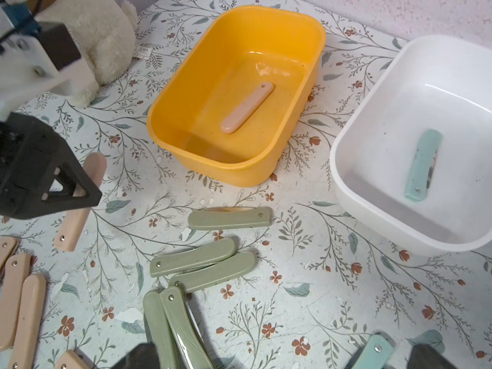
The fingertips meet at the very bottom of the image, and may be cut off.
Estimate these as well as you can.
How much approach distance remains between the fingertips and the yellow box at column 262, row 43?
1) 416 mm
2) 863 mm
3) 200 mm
1
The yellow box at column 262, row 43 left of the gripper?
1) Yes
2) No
1
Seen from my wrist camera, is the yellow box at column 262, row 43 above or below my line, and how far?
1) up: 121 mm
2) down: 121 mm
1
